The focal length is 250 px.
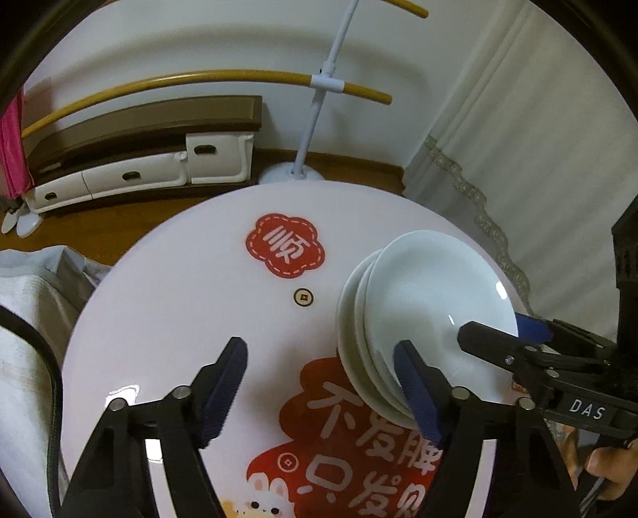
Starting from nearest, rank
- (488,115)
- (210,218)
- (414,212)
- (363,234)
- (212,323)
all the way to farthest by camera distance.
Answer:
1. (212,323)
2. (210,218)
3. (363,234)
4. (414,212)
5. (488,115)

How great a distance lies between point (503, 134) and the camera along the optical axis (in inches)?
28.92

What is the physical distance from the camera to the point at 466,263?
171 millimetres

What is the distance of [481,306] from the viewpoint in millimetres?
174

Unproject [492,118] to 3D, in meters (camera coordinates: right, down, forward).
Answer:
(0.784, -0.720, 0.752)

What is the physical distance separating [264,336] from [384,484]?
17.4 cm

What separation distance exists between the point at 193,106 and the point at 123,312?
1084 mm

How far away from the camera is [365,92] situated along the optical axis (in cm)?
76.7

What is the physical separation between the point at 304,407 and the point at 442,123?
149.4 cm

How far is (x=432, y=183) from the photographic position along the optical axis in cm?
121.4

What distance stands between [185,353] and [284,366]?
0.083 meters

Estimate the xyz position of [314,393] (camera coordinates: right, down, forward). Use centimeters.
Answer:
(-0.5, 9.6, 18.8)

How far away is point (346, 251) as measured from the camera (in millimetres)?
263

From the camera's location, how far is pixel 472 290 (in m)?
0.174

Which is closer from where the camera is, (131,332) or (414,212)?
(131,332)

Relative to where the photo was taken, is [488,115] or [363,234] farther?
[488,115]

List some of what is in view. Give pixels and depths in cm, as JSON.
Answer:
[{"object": "round pale-pink table", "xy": [167, 303], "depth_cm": 19.0}]

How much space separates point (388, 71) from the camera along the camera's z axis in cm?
94.6
